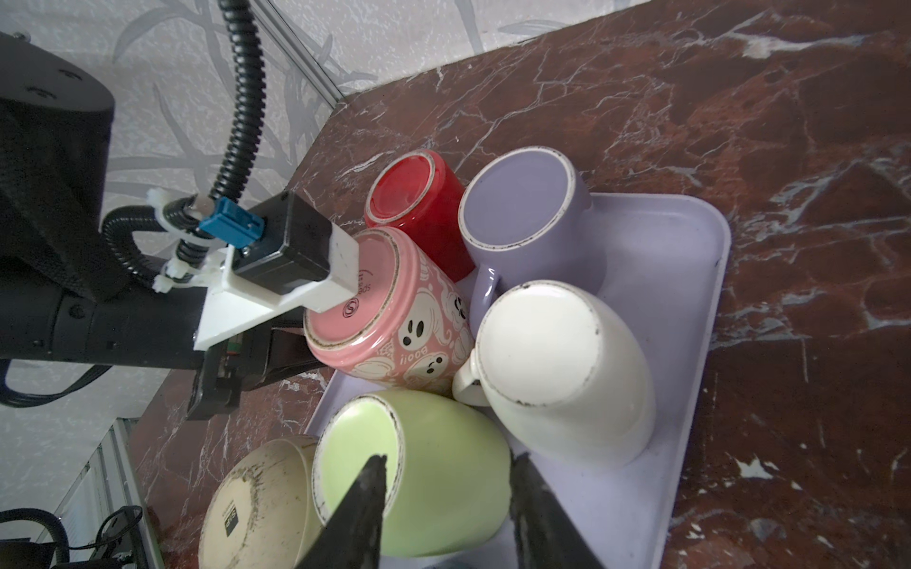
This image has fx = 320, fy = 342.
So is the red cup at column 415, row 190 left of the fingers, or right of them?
left

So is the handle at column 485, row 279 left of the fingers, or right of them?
right

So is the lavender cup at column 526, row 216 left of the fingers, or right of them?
right

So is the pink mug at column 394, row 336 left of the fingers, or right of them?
left

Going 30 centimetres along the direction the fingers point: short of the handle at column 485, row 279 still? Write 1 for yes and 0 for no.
0

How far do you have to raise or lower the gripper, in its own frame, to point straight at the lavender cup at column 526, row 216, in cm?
3.8 up

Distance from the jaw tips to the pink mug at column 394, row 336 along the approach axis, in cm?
7.9

